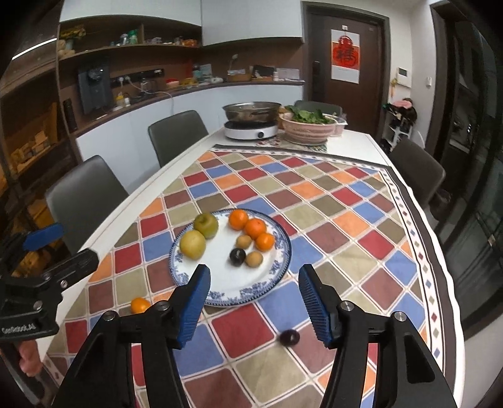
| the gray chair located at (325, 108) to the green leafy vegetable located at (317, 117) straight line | 20 inches |
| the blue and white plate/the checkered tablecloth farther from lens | the checkered tablecloth |
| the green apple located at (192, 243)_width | 2 inches |
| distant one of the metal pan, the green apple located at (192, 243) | the metal pan |
